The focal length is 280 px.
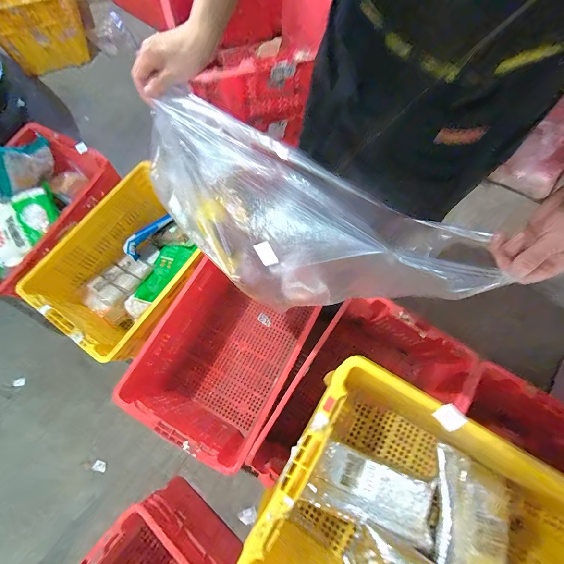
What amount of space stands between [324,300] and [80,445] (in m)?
1.100

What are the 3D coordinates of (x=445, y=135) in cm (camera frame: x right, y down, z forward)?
(21.2, -18.9, 36.7)

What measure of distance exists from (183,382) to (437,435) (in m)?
0.813

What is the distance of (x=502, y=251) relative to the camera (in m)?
0.320

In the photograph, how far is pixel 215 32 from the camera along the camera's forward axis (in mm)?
372

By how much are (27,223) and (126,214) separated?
0.332 m

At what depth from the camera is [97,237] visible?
101.1 centimetres

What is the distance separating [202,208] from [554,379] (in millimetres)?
1336

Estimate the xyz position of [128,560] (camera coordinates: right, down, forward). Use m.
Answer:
(-0.464, 0.843, 0.857)

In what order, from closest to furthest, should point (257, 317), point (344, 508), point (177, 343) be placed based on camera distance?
point (344, 508)
point (177, 343)
point (257, 317)

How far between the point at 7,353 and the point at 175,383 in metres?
0.693

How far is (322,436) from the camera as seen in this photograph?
1.524 feet

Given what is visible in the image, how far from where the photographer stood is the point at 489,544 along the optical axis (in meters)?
0.585

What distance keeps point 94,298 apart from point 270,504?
0.911 meters

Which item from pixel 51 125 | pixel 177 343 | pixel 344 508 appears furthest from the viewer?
pixel 51 125

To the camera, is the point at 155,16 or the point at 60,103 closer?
the point at 60,103

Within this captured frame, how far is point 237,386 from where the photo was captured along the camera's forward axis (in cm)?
105.3

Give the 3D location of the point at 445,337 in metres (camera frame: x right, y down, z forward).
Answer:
(0.453, 0.156, 0.787)

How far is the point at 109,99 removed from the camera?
4.906 ft

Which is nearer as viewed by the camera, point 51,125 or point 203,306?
point 203,306

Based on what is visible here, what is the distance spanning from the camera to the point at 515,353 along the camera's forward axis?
1.175m

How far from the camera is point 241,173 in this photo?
41.8 cm

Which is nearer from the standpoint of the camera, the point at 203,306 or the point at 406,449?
the point at 406,449
